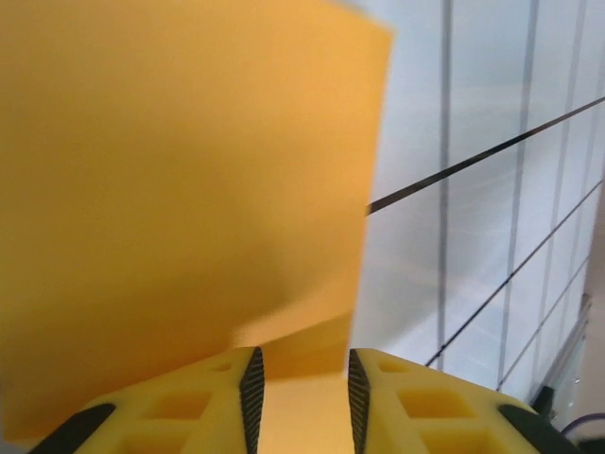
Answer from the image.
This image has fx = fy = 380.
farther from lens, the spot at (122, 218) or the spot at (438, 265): spot at (438, 265)
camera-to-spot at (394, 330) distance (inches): 7
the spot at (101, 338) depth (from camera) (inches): 3
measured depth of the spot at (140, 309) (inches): 3
